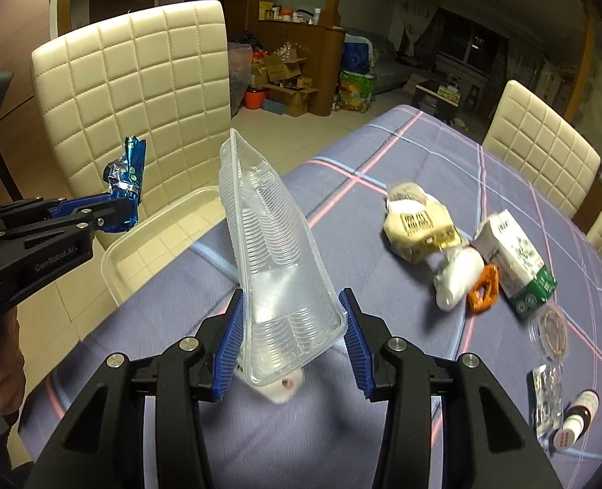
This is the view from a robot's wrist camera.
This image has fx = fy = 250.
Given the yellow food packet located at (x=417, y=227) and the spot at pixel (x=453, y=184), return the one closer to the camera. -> yellow food packet located at (x=417, y=227)
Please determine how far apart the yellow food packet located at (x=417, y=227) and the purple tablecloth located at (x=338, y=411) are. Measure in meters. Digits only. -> 0.139
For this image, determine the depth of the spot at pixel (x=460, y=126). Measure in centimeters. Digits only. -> 277.3
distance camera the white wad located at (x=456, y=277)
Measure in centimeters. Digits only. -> 14.0
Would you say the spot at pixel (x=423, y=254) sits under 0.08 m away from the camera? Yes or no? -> no
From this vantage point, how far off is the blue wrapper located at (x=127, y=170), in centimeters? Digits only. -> 16.0
